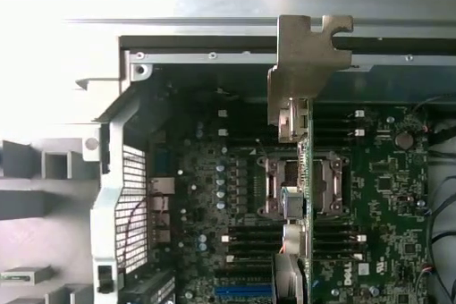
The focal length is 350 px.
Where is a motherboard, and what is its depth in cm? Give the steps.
Pixel: (223, 169)
Edge pixels: (154, 220), (424, 229)
Size in pixels = √((424 − 154)² + (229 − 220)²) = 270 px
Actual size ≈ 30.1 cm
Distance = focal length × actual size ÷ size in pixels = 350 × 30.1 ÷ 270 = 39.0 cm
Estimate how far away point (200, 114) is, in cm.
38.8
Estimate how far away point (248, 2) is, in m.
0.41
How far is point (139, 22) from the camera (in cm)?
40.3
